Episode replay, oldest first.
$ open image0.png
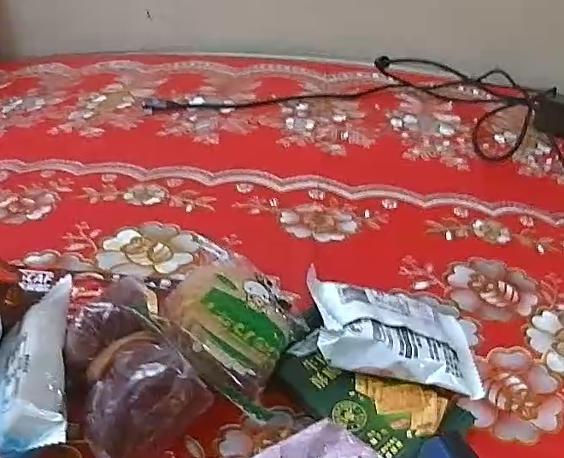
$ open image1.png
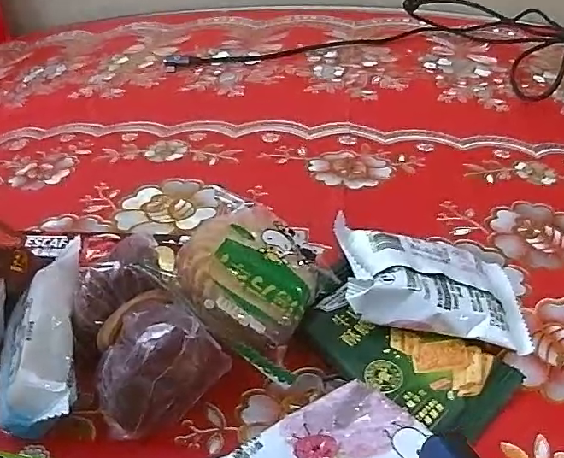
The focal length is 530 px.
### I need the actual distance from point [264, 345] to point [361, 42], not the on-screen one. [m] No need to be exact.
0.39 meters

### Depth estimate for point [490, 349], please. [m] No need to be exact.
0.19 meters

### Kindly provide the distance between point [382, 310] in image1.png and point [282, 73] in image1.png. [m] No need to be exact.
0.29 meters

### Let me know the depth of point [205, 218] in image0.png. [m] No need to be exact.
0.33 meters

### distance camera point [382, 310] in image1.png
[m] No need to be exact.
0.19 meters

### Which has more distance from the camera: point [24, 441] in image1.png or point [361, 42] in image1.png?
point [361, 42] in image1.png

